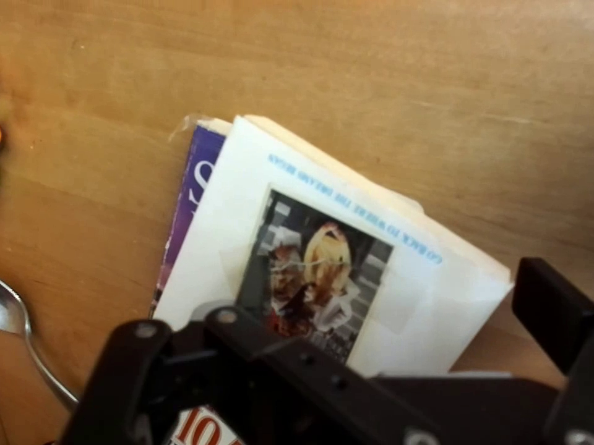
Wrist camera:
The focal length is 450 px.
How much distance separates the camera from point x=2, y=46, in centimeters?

28.3 centimeters.

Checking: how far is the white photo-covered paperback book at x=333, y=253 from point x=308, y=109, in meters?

0.078 meters.

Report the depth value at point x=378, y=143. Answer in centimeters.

19.1 centimeters.

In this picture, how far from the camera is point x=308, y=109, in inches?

7.9 inches.

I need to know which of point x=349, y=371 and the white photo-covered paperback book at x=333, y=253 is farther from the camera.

The white photo-covered paperback book at x=333, y=253.

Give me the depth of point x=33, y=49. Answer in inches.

10.7 inches.

